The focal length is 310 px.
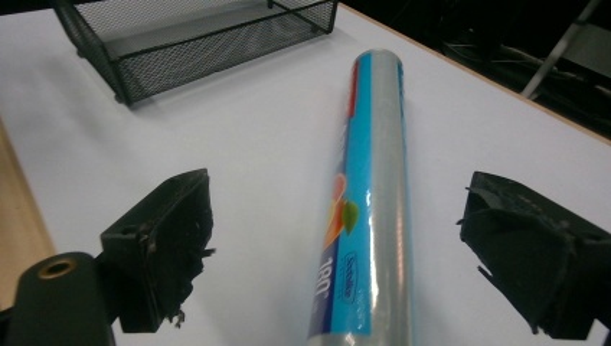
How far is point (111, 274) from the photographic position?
62 millimetres

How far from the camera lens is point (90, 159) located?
0.280 metres

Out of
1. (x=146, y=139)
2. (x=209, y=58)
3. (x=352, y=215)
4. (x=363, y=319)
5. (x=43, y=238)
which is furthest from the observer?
(x=209, y=58)

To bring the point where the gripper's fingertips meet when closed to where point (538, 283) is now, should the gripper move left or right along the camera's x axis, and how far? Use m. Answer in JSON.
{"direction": "right", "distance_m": 0.041}

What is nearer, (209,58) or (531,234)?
(531,234)

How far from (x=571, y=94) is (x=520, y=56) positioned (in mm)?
346

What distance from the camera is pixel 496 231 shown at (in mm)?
77

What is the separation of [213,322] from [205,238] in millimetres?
145

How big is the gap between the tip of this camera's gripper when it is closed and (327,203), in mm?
162

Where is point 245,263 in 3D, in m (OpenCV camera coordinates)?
(-0.044, 0.067, 0.231)

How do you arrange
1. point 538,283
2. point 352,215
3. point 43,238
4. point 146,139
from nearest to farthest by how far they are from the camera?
point 538,283 → point 352,215 → point 43,238 → point 146,139

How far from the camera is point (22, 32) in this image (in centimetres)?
40.3

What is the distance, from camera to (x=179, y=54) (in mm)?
321

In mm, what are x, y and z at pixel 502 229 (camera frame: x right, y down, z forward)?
(47, 14, 75)

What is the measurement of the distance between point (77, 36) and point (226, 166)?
23.5 cm

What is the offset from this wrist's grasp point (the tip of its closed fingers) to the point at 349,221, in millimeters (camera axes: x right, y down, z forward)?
(20, 25, 88)

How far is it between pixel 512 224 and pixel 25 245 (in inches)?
11.64

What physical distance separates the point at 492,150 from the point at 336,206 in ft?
0.736

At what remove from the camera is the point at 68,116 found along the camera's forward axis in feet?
1.028

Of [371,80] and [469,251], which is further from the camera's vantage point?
[371,80]

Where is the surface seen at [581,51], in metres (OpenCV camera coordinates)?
(1.276, -0.561, 1.438)

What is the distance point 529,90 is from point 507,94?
4.888 ft

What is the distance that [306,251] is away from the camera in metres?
0.242

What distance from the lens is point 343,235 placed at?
0.195m

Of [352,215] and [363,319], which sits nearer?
[363,319]

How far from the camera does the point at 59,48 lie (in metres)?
0.388

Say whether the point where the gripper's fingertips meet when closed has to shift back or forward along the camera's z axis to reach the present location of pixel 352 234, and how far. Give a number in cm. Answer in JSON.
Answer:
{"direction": "forward", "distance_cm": 8.0}
